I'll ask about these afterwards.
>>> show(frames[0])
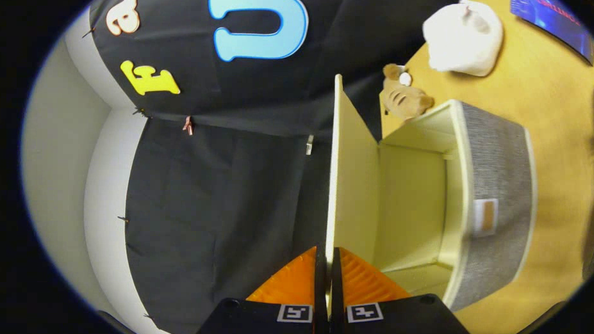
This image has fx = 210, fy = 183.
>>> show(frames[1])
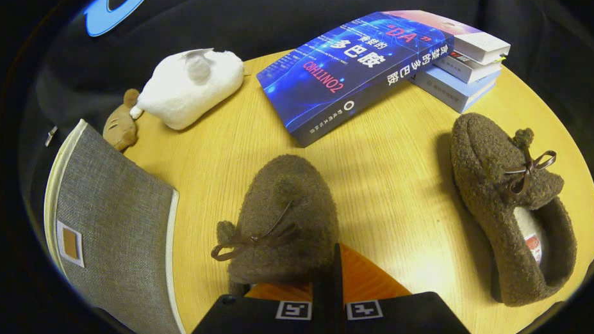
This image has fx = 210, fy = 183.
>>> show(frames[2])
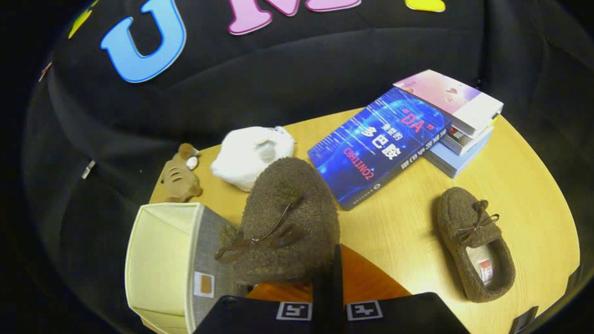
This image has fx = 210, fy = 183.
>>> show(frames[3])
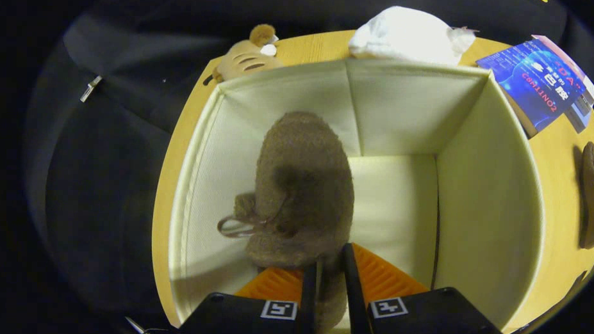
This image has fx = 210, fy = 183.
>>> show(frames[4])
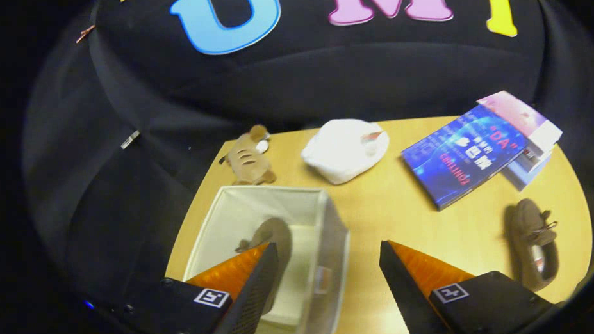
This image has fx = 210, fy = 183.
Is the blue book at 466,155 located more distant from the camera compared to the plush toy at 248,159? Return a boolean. False
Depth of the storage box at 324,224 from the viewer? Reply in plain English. I'd estimate 25.4 cm.
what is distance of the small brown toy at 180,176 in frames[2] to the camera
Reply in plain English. Roughly 54.6 cm.
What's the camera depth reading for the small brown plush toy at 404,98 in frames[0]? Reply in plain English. 46.3 cm from the camera.
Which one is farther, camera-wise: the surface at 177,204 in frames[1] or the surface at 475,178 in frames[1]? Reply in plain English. The surface at 177,204 in frames[1] is further.
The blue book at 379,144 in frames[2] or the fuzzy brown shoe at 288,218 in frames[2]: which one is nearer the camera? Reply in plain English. That would be the fuzzy brown shoe.
